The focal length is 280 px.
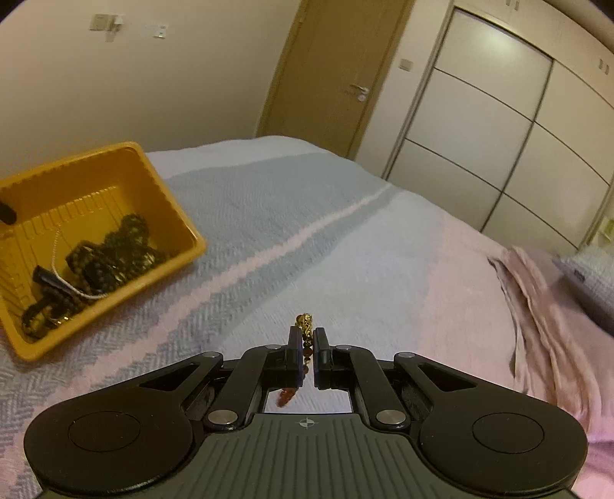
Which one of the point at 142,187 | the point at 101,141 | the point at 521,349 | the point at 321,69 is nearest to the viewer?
the point at 142,187

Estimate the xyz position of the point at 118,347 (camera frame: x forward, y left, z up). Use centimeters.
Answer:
(23.1, 18.6, -8.3)

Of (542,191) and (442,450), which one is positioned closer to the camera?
(442,450)

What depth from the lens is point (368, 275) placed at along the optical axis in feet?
1.673

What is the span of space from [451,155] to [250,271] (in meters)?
2.044

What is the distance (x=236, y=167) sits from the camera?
730 mm

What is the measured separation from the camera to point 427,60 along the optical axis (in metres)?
1.582

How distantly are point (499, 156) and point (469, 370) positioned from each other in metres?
2.013

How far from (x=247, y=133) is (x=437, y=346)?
237.1 cm

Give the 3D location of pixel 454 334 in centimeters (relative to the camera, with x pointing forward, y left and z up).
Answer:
(45.3, -26.7, -12.5)

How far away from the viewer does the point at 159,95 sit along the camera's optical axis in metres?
1.297

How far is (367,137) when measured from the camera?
79.56 inches

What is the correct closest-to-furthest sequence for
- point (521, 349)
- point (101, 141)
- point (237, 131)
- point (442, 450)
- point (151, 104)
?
1. point (442, 450)
2. point (521, 349)
3. point (101, 141)
4. point (151, 104)
5. point (237, 131)

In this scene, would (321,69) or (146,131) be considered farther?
(321,69)

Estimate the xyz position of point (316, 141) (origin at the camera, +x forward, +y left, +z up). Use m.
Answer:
(2.196, -0.088, 1.007)

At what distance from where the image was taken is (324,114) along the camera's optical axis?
2.074 m

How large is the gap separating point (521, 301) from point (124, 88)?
1912 mm

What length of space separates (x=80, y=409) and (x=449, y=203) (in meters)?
2.328

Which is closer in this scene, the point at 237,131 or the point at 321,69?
the point at 321,69

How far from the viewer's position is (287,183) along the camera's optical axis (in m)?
0.756

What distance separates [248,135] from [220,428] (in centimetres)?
259.8

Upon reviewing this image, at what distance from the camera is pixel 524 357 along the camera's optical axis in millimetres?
438

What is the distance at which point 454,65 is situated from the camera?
60.47 inches
